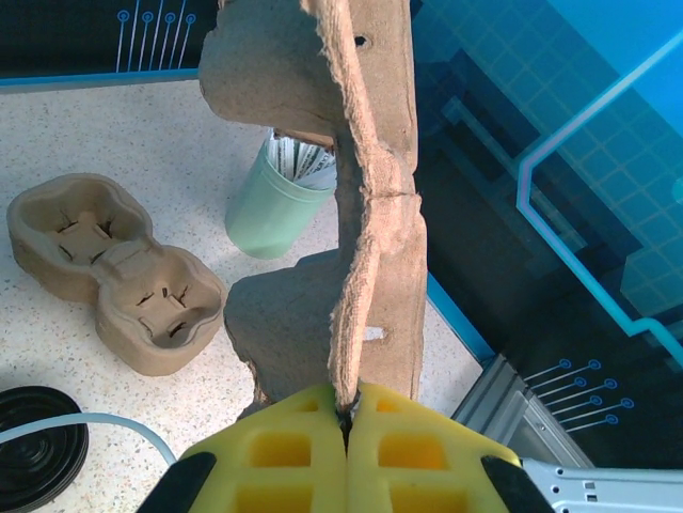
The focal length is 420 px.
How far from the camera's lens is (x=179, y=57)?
0.717 m

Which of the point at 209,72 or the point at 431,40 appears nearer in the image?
the point at 209,72

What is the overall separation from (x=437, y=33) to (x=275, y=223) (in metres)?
0.379

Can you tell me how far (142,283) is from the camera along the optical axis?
0.407 m

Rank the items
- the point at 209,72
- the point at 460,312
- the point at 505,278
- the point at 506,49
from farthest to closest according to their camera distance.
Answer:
the point at 460,312
the point at 505,278
the point at 506,49
the point at 209,72

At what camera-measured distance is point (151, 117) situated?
0.632 m

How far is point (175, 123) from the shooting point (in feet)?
2.130

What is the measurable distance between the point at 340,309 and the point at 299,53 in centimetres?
5.3

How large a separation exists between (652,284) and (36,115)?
0.848 m

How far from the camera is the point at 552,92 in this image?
55.2 centimetres

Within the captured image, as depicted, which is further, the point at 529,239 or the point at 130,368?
the point at 529,239

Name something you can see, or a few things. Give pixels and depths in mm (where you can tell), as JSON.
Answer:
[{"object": "brown pulp cup carrier", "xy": [363, 214]}, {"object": "round black lid", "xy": [37, 449], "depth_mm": 333}]

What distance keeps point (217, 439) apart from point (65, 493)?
407mm

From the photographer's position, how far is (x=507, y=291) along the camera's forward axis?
69.3 cm

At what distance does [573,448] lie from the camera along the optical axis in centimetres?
70.6

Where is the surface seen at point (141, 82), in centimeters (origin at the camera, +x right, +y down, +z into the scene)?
(-32.5, -28.0, 66.8)

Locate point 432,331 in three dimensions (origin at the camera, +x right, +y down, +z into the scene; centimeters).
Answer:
(15.2, 12.6, 69.1)

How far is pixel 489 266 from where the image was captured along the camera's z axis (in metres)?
0.699
